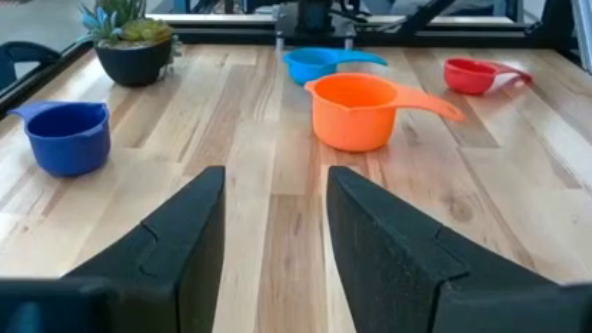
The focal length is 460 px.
What's the grasp width for the blue cup near (70, 152)?
Answer:
Something like 69 mm.
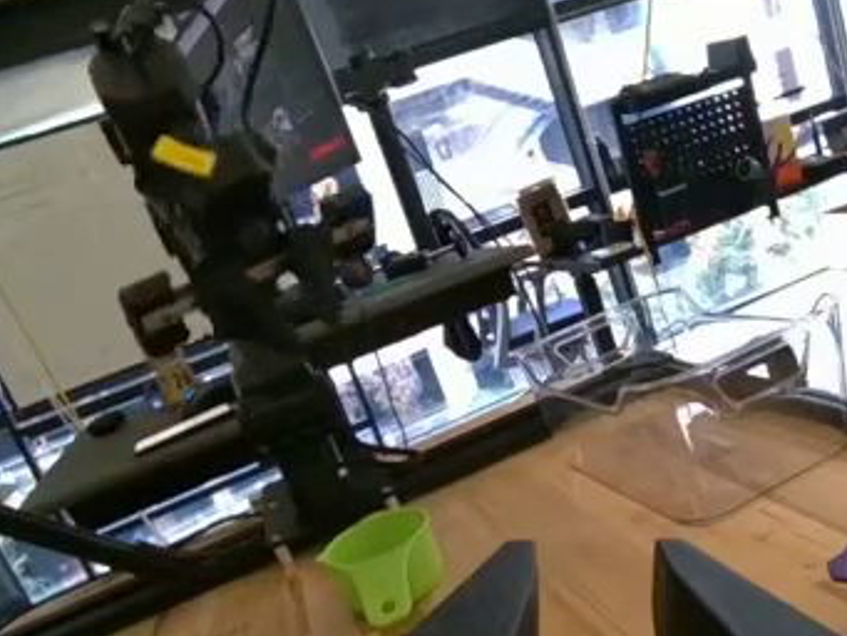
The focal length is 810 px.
What's the grasp width for the green cup?
Answer:
Something like 70 mm.
